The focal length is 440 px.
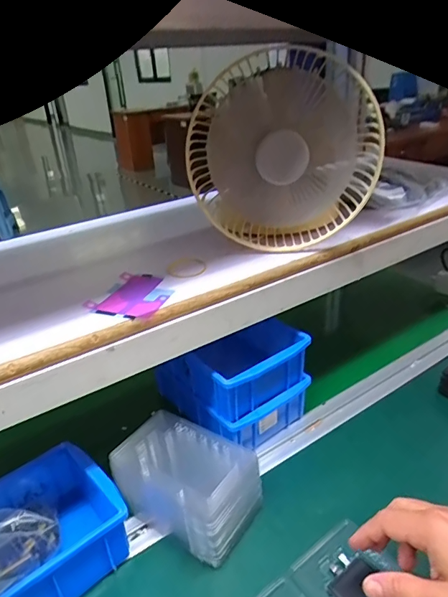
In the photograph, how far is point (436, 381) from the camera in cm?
61.5

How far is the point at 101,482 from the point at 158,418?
3.51 inches

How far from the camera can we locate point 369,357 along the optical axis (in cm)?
103.6

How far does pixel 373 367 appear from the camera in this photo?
3.422 ft

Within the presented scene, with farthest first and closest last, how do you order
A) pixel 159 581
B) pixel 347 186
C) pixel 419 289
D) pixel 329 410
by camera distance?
pixel 419 289 → pixel 329 410 → pixel 347 186 → pixel 159 581

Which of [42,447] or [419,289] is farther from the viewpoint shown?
[419,289]

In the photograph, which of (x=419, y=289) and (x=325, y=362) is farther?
(x=325, y=362)

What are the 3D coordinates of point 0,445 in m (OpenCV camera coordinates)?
(-0.320, 0.211, 0.633)

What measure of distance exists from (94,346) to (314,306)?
787 mm

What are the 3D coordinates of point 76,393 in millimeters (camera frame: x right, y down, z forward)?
(-127, 82, 379)

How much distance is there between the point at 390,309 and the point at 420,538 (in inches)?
26.21

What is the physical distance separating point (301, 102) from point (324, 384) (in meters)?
0.820

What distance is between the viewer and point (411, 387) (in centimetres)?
62.1

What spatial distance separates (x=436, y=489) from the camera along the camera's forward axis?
57.8cm

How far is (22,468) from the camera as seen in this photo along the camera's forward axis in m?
0.464

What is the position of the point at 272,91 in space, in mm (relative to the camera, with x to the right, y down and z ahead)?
(50, -212, 451)

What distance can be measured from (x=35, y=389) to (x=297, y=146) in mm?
327

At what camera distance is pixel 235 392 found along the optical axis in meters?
0.481

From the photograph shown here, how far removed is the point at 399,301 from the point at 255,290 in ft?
1.788

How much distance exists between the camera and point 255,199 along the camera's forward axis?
531 millimetres

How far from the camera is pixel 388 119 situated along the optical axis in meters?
2.224

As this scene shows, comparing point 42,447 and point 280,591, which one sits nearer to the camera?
point 280,591

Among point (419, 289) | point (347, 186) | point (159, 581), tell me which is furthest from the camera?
point (419, 289)
